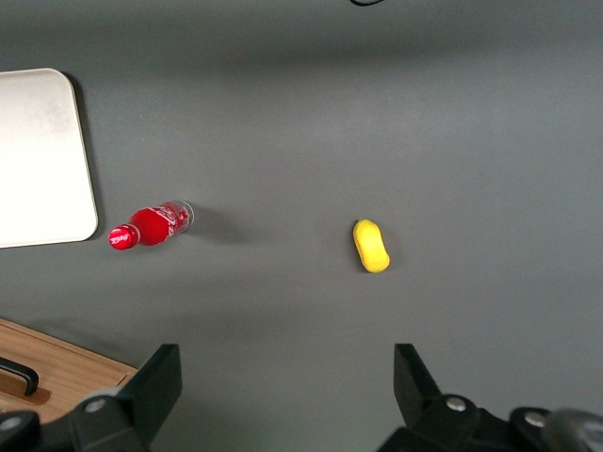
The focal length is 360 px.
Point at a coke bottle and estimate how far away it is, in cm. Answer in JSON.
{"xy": [149, 227], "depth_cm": 45.6}
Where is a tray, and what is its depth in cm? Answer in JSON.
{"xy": [42, 160], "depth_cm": 57.4}
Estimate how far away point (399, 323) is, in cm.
62.0
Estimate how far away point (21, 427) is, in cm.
8.9
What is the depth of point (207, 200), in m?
0.586
